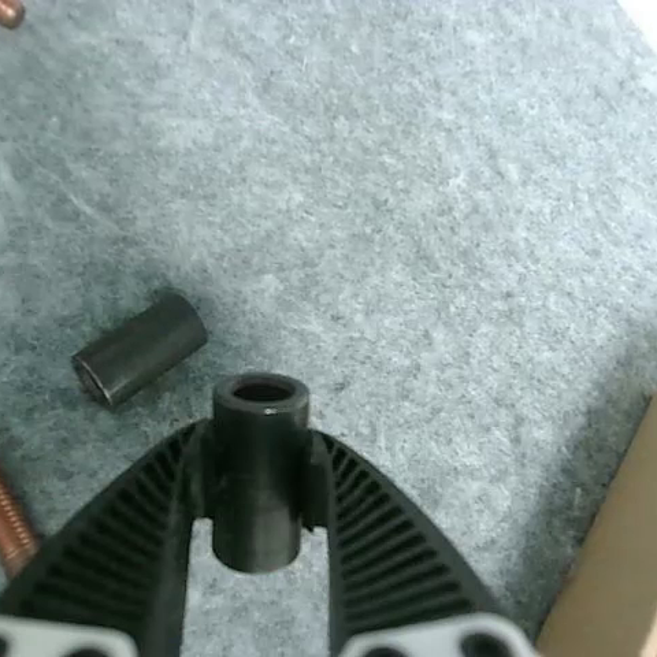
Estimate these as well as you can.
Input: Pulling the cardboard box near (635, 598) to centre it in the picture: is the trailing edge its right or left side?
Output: Right
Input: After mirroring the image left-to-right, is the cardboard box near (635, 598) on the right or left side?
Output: Left
